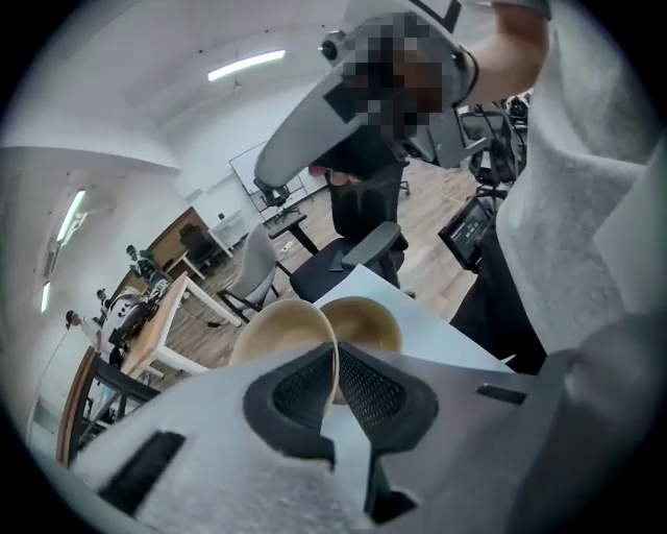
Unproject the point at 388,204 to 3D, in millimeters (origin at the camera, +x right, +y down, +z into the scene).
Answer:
(233, -263, 635)

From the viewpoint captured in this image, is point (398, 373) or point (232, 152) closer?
point (398, 373)

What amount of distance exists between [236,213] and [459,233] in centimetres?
371.4

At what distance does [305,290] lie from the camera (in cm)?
80.2

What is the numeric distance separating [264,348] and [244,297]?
0.82m

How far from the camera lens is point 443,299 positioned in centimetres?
94.0

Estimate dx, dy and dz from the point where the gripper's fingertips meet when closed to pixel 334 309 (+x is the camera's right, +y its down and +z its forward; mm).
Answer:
(-8, 1, 83)

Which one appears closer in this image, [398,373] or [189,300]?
[398,373]

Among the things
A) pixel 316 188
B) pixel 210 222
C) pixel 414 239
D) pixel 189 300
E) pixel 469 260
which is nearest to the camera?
pixel 469 260

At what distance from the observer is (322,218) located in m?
2.63

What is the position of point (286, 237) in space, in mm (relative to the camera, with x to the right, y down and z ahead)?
(-822, -493, 2622)

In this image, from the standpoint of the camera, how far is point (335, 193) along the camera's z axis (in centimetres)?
86.4

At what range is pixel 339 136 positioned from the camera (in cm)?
7.7

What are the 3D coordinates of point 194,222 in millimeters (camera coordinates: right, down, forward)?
(-3206, -997, 2862)

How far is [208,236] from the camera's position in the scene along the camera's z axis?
3.12m

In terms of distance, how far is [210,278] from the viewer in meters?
2.83

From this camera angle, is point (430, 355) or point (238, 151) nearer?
point (430, 355)

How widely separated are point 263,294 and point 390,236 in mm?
854

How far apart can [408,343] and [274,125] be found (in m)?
4.41

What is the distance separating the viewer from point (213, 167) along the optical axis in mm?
2563

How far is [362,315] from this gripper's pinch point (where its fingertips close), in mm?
84

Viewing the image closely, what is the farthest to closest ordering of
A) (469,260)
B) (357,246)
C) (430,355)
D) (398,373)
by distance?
(357,246) > (469,260) > (430,355) > (398,373)

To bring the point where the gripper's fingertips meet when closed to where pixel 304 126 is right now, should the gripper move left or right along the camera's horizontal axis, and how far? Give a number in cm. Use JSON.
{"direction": "left", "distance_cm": 2.5}

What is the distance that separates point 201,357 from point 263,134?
13.806 feet

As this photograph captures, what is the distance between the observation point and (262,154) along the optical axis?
0.09m

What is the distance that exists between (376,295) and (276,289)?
63.54 inches

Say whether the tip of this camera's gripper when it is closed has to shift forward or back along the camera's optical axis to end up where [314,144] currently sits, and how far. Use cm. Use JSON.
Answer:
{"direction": "back", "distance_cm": 2.9}
